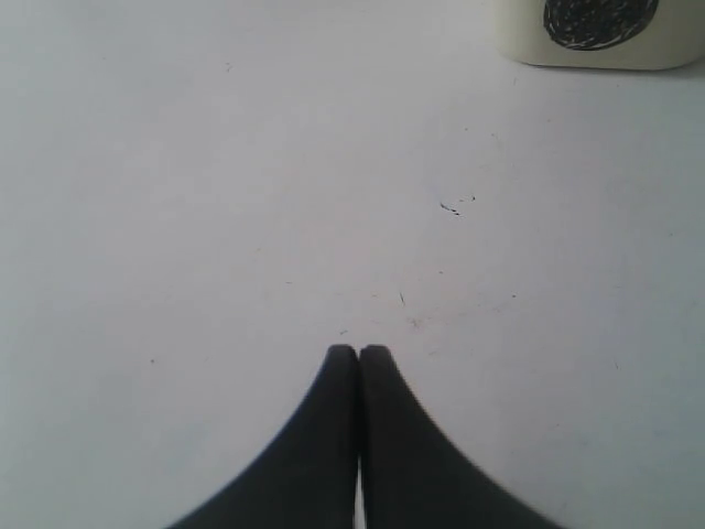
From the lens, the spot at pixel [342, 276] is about 312 millimetres away.
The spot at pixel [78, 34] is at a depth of 597 millimetres.
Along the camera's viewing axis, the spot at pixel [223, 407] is 253 millimetres out.
